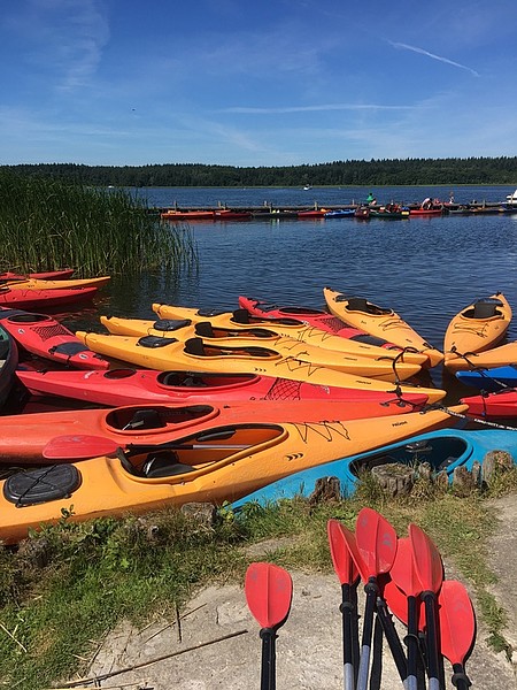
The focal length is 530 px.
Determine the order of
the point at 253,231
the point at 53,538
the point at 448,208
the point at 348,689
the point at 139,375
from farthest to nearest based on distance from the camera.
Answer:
the point at 448,208, the point at 253,231, the point at 139,375, the point at 53,538, the point at 348,689

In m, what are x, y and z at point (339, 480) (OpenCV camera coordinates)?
(0.67, 1.12, 4.43)

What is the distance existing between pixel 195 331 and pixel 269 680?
7.27 m

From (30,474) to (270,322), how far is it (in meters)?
5.96

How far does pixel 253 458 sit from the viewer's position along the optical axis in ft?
15.7

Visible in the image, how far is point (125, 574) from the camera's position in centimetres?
321

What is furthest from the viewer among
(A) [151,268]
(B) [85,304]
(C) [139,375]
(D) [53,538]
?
(A) [151,268]

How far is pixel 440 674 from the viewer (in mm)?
2248

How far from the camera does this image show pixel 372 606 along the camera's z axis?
8.18 ft

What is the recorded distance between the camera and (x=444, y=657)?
8.18 ft

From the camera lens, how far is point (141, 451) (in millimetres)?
5043

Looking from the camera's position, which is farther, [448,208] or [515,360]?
[448,208]

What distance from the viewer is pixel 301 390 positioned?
687 centimetres

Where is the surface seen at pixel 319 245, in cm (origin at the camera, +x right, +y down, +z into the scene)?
(296, -479, 2573)

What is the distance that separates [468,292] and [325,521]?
13596 mm

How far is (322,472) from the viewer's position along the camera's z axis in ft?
15.9

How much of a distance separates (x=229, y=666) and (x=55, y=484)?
230 cm

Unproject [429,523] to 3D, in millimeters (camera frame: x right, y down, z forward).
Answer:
(1176, 1231, 3682)

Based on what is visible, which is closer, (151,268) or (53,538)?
(53,538)

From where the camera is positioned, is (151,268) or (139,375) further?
(151,268)

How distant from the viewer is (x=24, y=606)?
9.92ft

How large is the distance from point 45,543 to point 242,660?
1476mm

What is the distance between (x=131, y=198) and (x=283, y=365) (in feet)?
34.4
